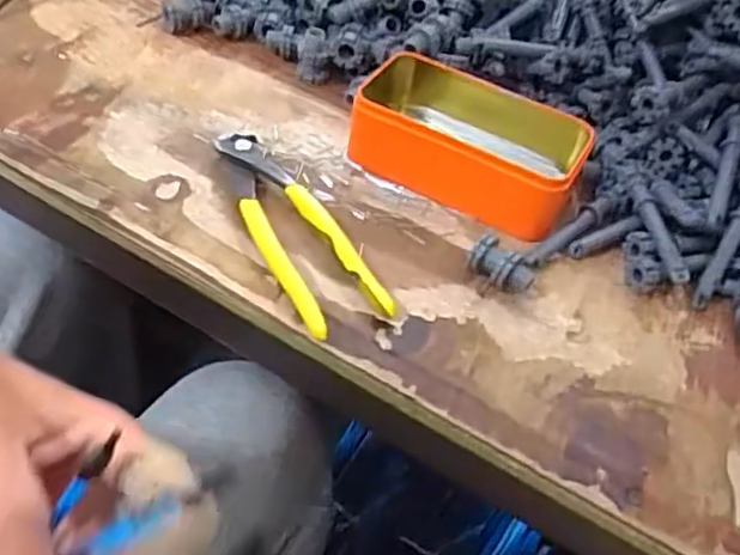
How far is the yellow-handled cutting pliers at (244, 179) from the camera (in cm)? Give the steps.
Edges: (249, 133), (388, 321)
Real size across the line of sight ≈ 13.8 cm
Apparent size = sqrt((388 - 249)^2 + (321 - 133)^2) = 234 px
Focal length ≈ 750 px
Depth = focal length * real size / apparent size = 750 * 13.8 / 234 = 44.2 cm
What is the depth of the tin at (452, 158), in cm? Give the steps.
Edges: (355, 93), (572, 188)
Real size across the line of sight ≈ 15.5 cm
Apparent size = sqrt((572 - 355)^2 + (188 - 93)^2) = 237 px
Depth = focal length * real size / apparent size = 750 * 15.5 / 237 = 49.1 cm
